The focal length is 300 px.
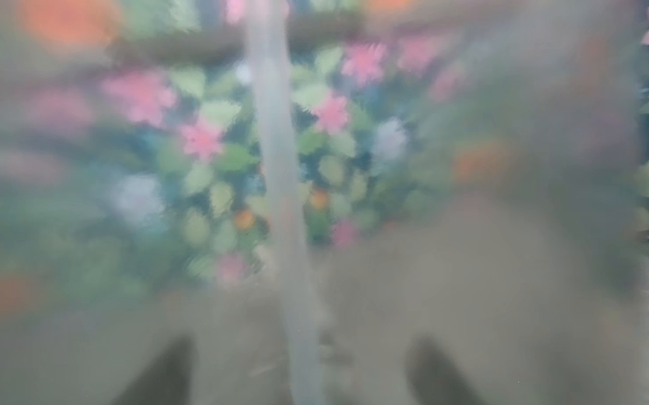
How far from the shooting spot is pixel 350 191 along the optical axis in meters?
0.620

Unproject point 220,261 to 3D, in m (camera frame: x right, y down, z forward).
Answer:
(-0.202, 0.106, 0.570)

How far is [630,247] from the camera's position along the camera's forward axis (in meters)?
0.558

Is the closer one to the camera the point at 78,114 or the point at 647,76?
the point at 78,114

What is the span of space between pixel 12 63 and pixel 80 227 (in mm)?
235

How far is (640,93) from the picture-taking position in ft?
1.753

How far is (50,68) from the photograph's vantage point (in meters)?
0.368

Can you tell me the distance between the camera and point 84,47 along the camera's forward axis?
0.372 metres

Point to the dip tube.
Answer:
(279, 190)

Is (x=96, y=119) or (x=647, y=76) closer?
(x=96, y=119)

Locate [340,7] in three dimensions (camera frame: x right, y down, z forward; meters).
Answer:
(0.025, -0.298, 0.465)

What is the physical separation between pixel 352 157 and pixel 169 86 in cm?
34.3

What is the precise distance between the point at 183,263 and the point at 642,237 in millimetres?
833

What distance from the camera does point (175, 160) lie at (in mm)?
476

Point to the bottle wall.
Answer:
(471,236)

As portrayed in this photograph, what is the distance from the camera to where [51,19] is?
0.348 m

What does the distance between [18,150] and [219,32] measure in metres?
0.327

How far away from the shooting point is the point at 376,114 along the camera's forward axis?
572 mm
